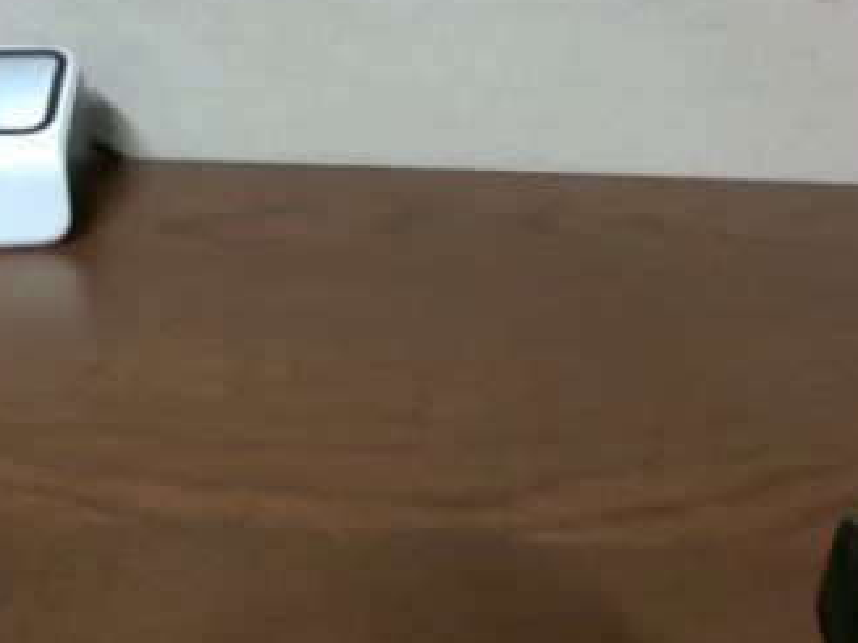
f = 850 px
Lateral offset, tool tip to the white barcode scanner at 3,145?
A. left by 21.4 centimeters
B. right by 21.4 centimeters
A
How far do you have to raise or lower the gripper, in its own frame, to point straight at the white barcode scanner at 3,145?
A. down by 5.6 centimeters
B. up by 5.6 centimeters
A
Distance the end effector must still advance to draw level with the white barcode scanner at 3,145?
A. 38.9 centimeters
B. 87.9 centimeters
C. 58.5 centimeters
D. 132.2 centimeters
A
